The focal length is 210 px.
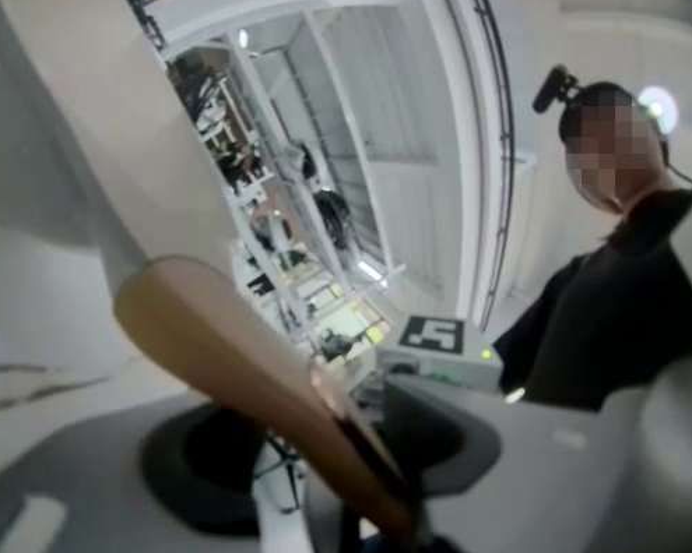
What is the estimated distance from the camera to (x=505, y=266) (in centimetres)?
348.1

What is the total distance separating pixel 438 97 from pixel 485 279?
203.7 centimetres

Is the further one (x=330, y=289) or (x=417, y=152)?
(x=330, y=289)

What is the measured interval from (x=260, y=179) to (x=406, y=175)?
430.9cm

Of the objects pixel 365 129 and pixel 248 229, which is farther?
pixel 365 129

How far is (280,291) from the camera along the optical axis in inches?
53.66

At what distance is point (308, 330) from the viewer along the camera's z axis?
1.633 metres

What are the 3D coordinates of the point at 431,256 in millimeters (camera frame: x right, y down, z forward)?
(1222, -287, 2932)

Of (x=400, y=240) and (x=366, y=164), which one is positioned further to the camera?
(x=400, y=240)

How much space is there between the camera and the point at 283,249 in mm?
1420

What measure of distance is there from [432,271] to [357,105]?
2564 millimetres

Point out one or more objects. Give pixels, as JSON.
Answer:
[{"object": "handle", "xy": [236, 351]}]

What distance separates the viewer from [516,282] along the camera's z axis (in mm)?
4070

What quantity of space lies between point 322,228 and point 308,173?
340 millimetres

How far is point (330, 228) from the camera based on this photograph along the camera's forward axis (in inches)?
51.73

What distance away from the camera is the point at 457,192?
5.458 ft

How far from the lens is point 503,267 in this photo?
3472mm

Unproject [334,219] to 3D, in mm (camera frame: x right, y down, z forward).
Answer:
(-69, -367, 1332)
